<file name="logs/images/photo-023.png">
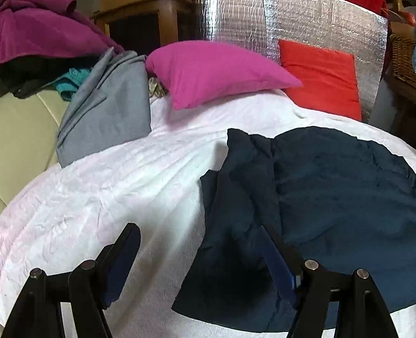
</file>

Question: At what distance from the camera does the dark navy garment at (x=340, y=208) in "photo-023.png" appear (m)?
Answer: 0.188

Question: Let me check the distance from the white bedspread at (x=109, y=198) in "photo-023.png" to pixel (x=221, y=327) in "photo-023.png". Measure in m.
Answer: 0.256

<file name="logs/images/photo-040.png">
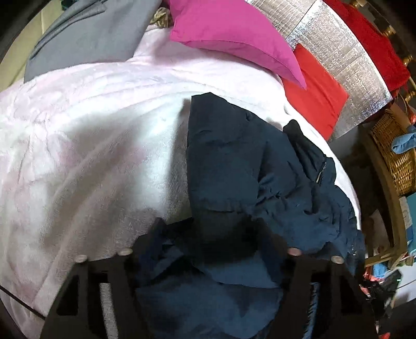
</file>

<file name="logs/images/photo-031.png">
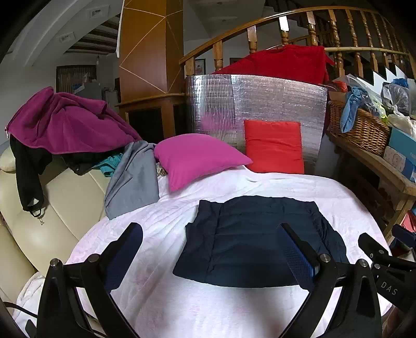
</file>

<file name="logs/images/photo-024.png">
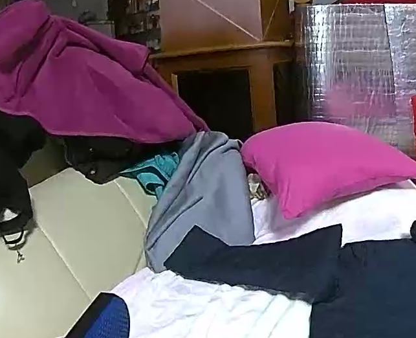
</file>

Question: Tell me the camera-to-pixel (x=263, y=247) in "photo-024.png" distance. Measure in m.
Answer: 0.807

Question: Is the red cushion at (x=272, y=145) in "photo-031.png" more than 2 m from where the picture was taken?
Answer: Nope

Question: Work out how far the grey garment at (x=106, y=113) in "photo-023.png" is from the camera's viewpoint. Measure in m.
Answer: 0.449

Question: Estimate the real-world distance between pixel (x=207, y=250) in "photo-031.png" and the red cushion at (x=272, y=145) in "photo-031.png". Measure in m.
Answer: 0.833

